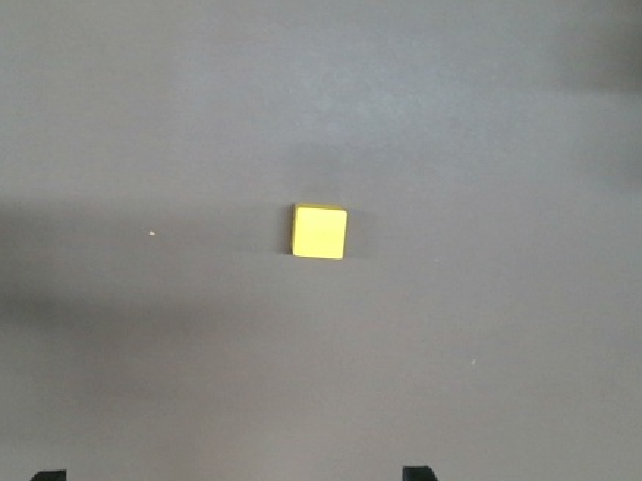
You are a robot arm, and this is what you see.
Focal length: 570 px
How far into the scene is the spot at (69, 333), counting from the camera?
It's about 61.2 centimetres away.
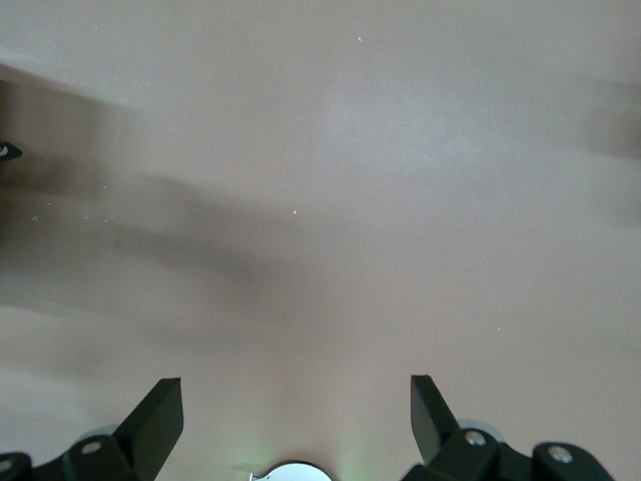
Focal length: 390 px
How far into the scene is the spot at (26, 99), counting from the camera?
It's about 60.9 centimetres away.
